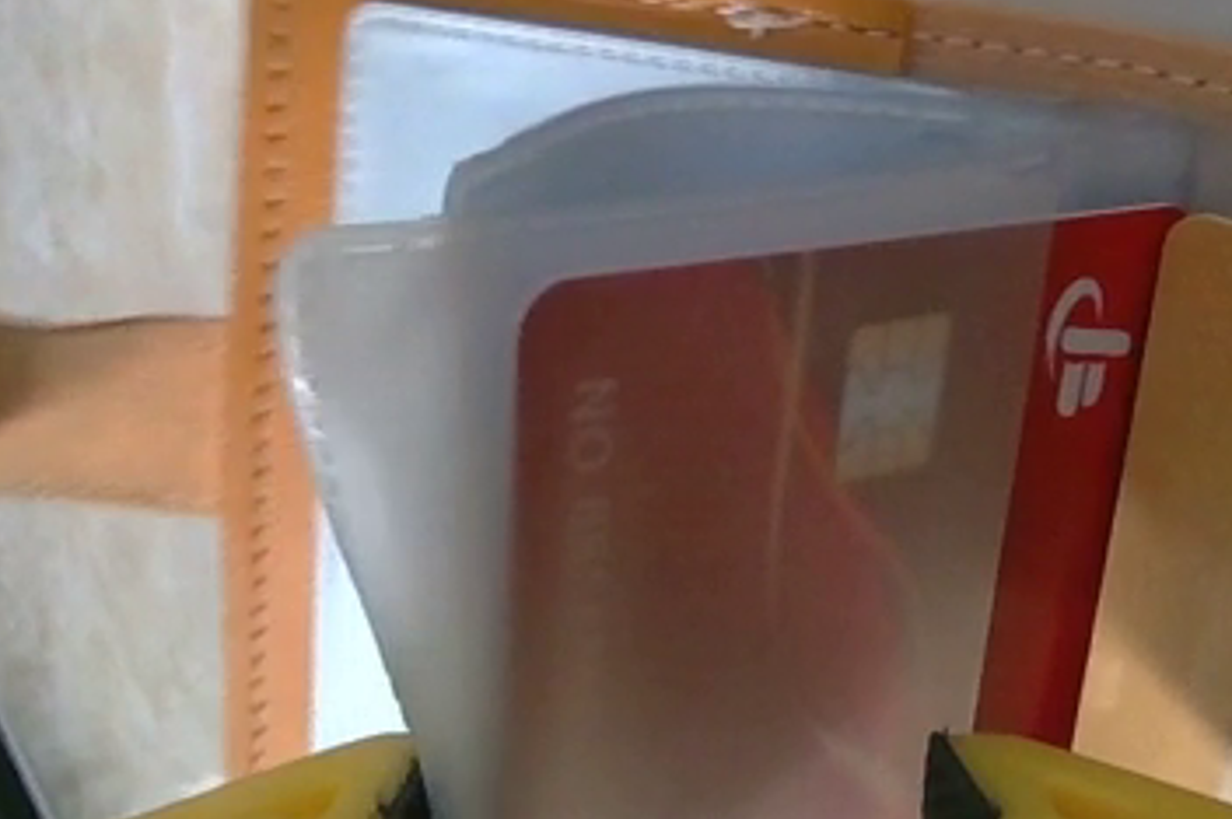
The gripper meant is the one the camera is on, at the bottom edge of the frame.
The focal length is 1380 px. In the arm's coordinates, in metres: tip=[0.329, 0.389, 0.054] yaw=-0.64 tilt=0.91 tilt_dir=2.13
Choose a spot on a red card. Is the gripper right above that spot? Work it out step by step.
Red card: at (757, 481)
Going straight down, the gripper lands at: (695, 801)
Gap right in the image ≈ 0.007 m
Gap up in the image ≈ 0.025 m
Image right, in the arm's axes = (cos(yaw), sin(yaw)) = (cos(-0.64), sin(-0.64)) = (0.802, -0.597)
Image up, in the arm's axes = (-sin(yaw), cos(yaw)) = (0.597, 0.802)
Move = gap right · image right + gap up · image up = 0.007 · (0.802, -0.597) + 0.025 · (0.597, 0.802) = (0.021, 0.016) m
New position = tip + move = (0.329, 0.389) + (0.021, 0.016) = (0.350, 0.405) m
Length of the move = √(0.021² + 0.016²) = 0.026 m
Lined up (within 0.02 m)? 0.026 ≥ 0.02, so no
